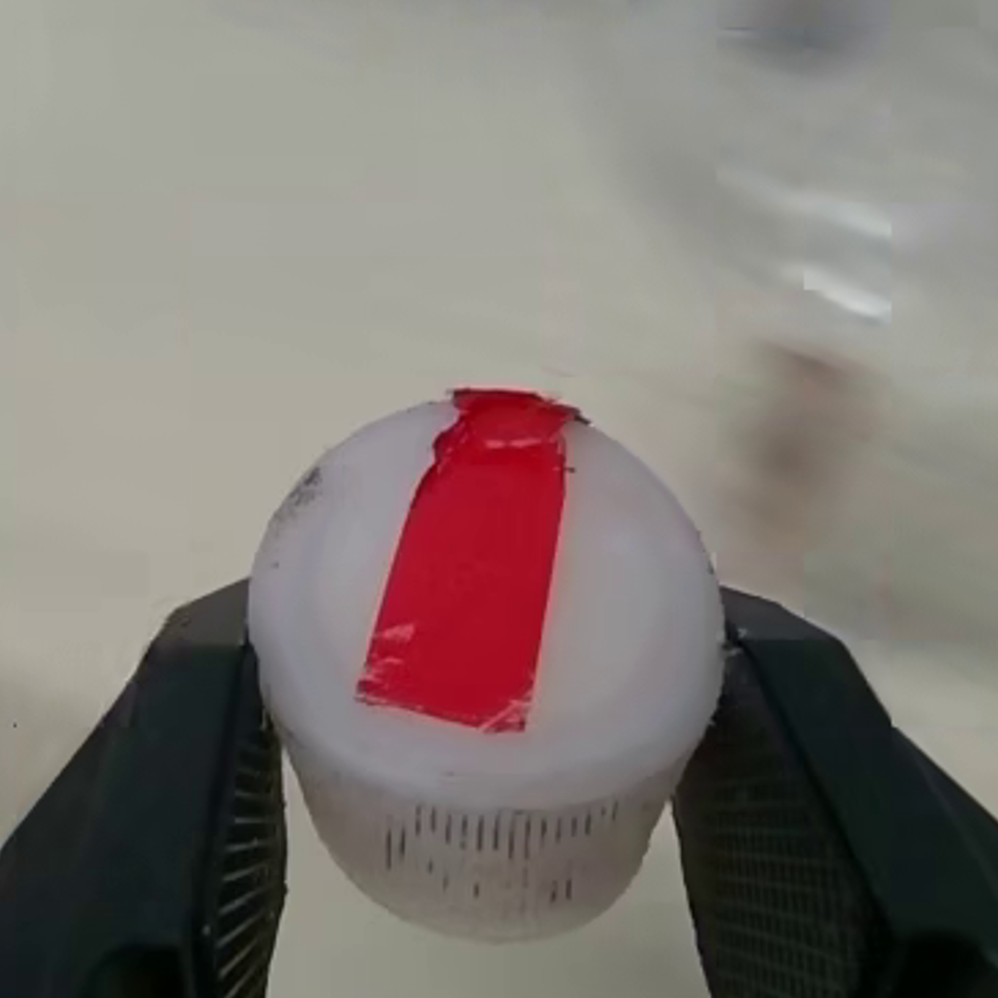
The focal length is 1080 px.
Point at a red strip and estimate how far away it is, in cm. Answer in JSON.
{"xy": [485, 660], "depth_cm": 7.0}
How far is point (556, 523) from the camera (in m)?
0.074
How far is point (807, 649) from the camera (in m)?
0.077
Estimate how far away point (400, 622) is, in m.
0.072
